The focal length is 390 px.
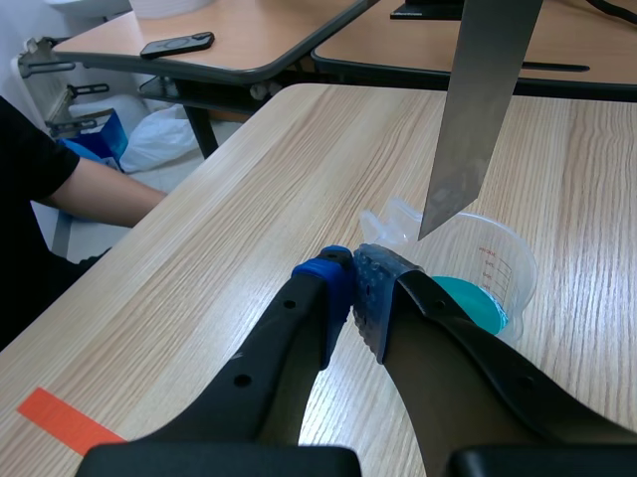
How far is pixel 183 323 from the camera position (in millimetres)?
325

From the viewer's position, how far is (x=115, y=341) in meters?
0.32

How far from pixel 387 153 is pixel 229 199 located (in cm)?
18.8

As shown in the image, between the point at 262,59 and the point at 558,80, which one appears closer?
the point at 558,80

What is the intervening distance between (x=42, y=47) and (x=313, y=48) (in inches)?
66.68

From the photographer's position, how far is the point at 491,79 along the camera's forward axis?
176mm

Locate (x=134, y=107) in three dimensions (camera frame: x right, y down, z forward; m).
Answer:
(-1.074, -0.802, 2.234)

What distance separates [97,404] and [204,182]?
0.27 m

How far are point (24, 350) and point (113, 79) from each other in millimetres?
2362

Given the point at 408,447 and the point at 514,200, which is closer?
the point at 408,447

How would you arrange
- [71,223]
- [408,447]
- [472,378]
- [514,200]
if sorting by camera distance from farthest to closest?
[71,223] > [514,200] > [408,447] > [472,378]

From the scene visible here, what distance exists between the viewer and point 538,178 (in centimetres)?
38.5

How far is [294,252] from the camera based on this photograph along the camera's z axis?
36.3 centimetres

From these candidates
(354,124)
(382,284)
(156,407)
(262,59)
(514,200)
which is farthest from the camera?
(262,59)

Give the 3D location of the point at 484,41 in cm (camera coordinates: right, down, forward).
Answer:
(6.6, -8.4, 15.7)

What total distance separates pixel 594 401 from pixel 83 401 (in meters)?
0.35

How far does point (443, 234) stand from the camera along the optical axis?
0.26 meters

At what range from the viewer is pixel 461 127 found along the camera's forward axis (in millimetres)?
185

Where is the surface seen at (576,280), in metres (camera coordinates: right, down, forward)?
(0.196, 0.026, 0.298)

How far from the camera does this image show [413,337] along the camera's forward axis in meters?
0.08

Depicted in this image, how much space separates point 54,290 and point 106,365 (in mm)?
280

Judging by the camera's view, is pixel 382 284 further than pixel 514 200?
No

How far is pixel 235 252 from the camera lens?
375mm
